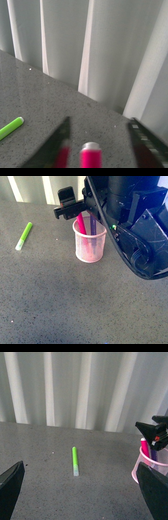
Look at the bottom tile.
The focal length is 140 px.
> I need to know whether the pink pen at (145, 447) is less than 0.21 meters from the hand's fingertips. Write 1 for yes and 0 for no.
0
